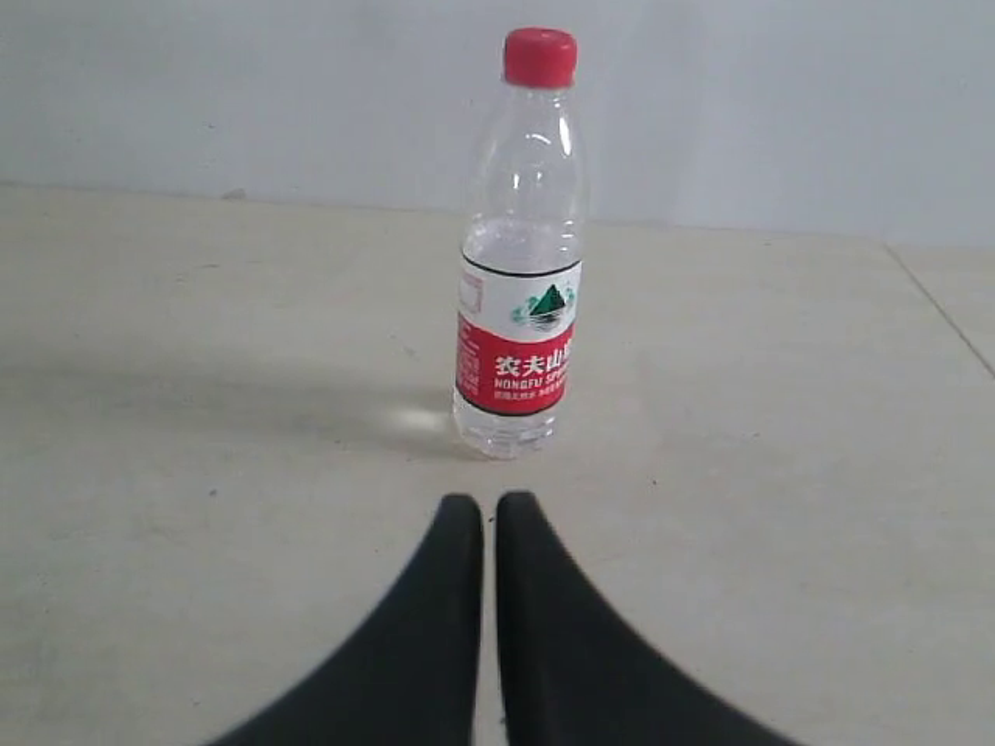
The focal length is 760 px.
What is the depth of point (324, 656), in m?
0.336
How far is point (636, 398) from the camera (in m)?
0.499
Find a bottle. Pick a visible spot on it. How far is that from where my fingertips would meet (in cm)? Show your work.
Where the fingertips would meet: pixel (491, 544), depth ≈ 12.0 cm
Bottle: pixel (520, 275), depth ≈ 37.1 cm
Forward = object depth - fingertip depth = 37.1 - 12.0 = 25.1 cm
Right of the fingertips ≈ 1.3 cm
Down from the fingertips ≈ -6.3 cm
Total distance = √(forward² + right² + down²) = √(25.1² + 1.3² + (-6.3)²) = 25.9 cm
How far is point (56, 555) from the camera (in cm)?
37.2
